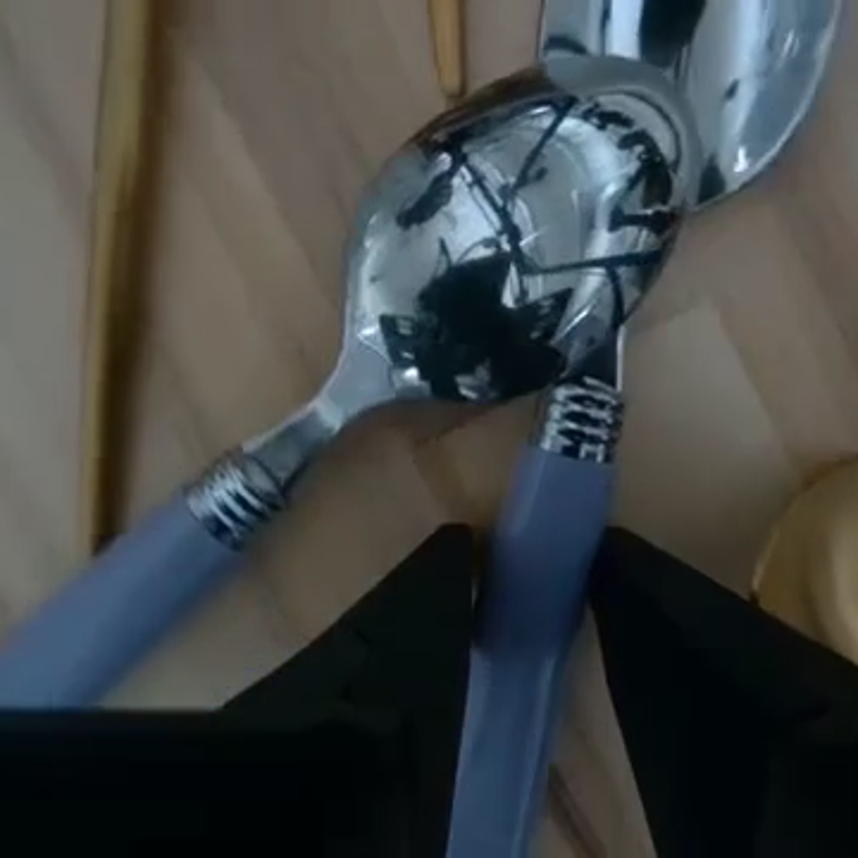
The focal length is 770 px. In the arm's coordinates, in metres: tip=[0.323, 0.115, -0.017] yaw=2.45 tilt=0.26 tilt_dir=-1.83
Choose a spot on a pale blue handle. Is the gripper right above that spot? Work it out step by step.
Pale blue handle: at (527, 623)
Where the gripper would land: (548, 570)
Offset right in the picture ≈ -0.002 m
Offset up in the picture ≈ -0.003 m
Picture right, in the arm's axes = (cos(yaw), sin(yaw)) = (cos(2.45), sin(2.45)) = (-0.770, 0.638)
Picture up, in the arm's axes = (-sin(yaw), cos(yaw)) = (-0.638, -0.770)
Move = offset right * picture right + offset up * picture up = -0.002 * (-0.770, 0.638) + (-0.003) * (-0.638, -0.770) = (0.003, 0.001) m
Goal = tip + move = (0.323, 0.115) + (0.003, 0.001) = (0.326, 0.116) m
Length of the move = sqrt(0.003^2 + 0.001^2) = 0.003 m
Lined up (within 0.02 m)? 0.003 < 0.02, so yes
